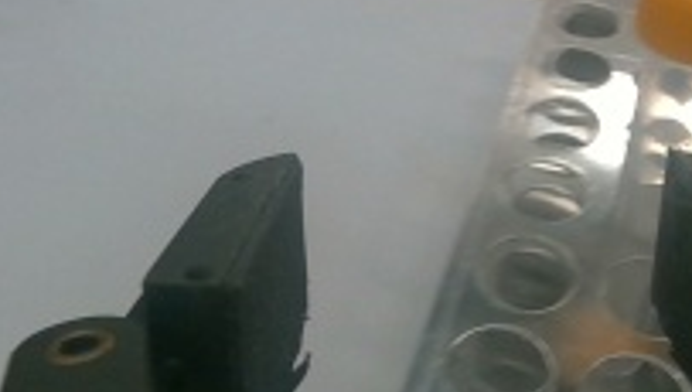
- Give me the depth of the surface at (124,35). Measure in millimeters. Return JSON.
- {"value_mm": 340}
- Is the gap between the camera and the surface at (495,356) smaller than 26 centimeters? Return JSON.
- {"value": true}
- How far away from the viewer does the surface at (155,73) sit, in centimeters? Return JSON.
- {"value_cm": 31.9}
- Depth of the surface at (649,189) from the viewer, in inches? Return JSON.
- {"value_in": 5.3}
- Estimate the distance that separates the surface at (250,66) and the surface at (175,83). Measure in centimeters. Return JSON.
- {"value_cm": 3.1}
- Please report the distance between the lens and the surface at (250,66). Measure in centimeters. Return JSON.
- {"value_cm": 31.9}
